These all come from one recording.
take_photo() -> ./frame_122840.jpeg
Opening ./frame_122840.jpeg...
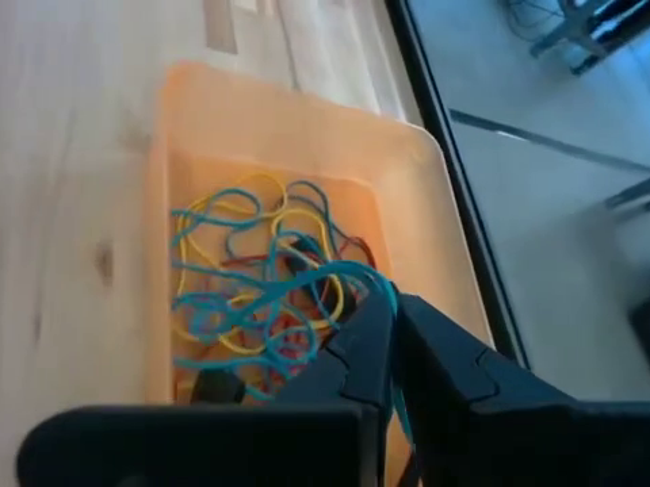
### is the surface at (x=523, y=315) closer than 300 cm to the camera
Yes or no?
yes

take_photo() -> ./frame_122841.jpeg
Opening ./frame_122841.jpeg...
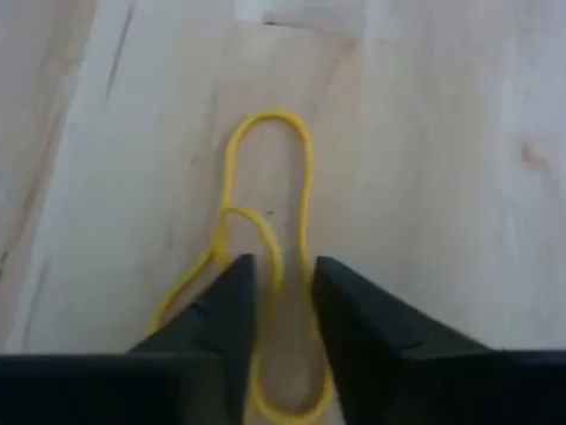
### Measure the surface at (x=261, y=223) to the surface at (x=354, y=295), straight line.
about 3.7 cm

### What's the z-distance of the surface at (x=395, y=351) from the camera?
about 6.4 cm

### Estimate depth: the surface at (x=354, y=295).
about 8.3 cm

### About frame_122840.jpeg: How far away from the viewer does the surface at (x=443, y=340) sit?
about 7.8 cm

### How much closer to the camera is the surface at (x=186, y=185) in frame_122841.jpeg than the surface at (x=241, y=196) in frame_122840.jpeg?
17.8 cm

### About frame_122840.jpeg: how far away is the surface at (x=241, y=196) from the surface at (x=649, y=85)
about 495.6 cm

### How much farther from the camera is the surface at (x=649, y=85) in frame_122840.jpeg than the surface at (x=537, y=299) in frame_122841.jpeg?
376.9 cm

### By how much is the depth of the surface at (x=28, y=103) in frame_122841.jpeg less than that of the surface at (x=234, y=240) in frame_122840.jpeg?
16.1 cm

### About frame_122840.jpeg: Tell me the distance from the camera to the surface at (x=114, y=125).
about 26.4 cm

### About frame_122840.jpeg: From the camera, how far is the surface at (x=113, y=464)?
about 3.7 cm

